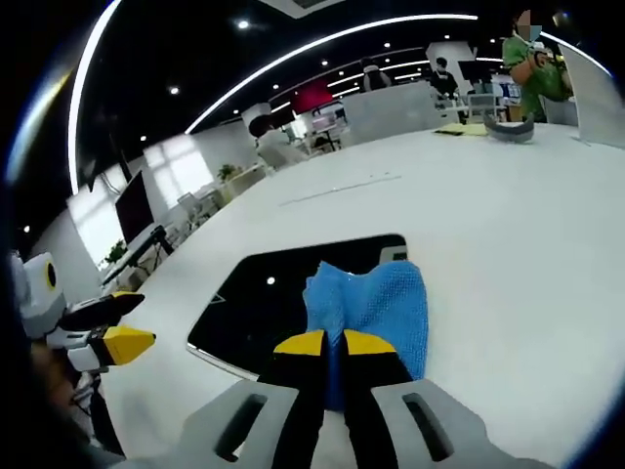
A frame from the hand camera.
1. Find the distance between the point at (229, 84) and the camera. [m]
3.1
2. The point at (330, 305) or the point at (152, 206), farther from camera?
point at (152, 206)
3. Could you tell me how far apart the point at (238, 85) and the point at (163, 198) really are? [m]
2.9
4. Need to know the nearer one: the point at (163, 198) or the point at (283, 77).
point at (163, 198)
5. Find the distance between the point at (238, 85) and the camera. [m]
3.1
